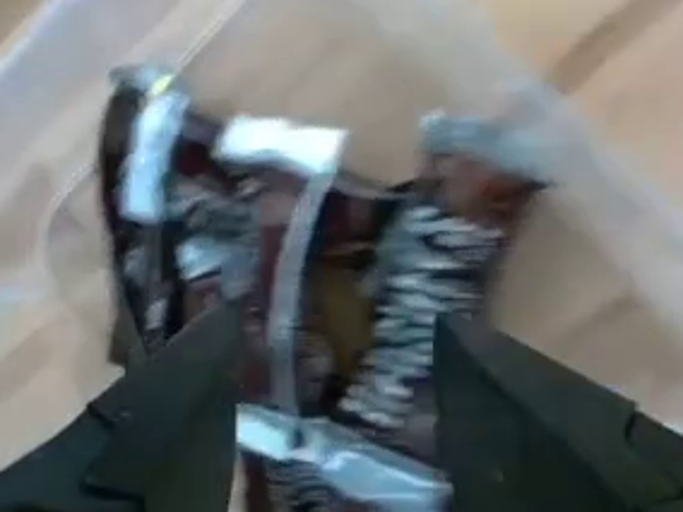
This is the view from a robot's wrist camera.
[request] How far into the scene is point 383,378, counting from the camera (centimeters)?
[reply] about 17.7 centimeters
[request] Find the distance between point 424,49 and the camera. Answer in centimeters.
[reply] about 19.5 centimeters
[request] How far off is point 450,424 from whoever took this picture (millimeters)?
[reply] about 100 millimeters
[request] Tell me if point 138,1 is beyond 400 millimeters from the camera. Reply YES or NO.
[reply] NO
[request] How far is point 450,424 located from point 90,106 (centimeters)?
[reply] about 15.8 centimeters
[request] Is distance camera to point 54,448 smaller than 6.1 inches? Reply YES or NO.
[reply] YES
